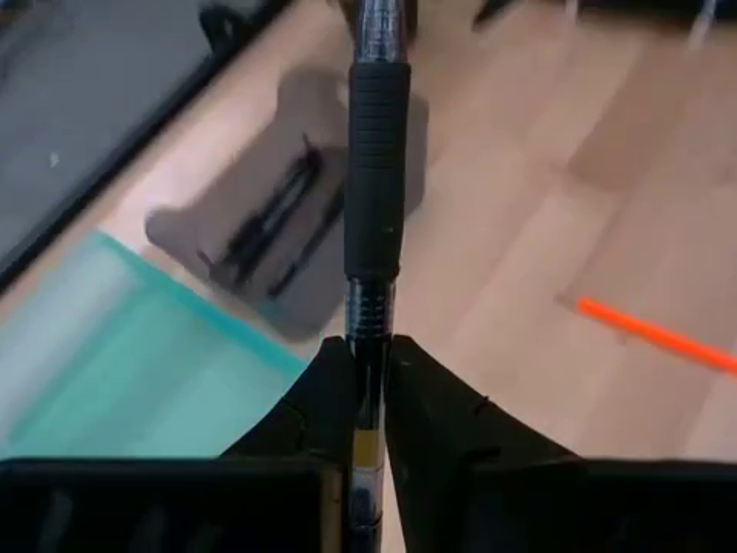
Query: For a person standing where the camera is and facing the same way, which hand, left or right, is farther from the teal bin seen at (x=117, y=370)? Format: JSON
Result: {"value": "right"}
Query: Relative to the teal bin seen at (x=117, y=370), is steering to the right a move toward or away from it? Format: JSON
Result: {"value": "away from"}
